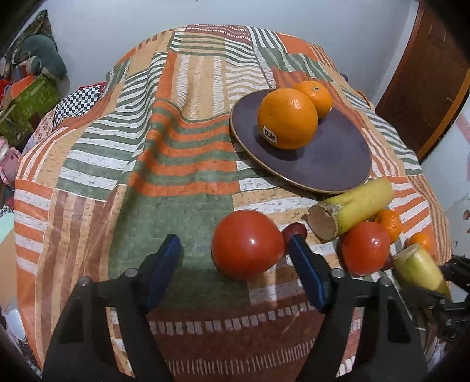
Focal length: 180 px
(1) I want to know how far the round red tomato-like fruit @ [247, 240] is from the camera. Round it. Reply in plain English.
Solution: The round red tomato-like fruit @ [247, 240] has a depth from the camera of 10 cm.
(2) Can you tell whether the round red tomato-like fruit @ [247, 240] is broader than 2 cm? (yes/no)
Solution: Yes
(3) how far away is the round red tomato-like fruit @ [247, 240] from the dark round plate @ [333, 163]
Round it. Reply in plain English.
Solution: In the real scene, the dark round plate @ [333, 163] and the round red tomato-like fruit @ [247, 240] are separated by 15 cm, point to point.
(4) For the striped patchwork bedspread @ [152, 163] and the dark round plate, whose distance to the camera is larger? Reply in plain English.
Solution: Between the dark round plate and the striped patchwork bedspread, the one that lies farther from the camera is the dark round plate.
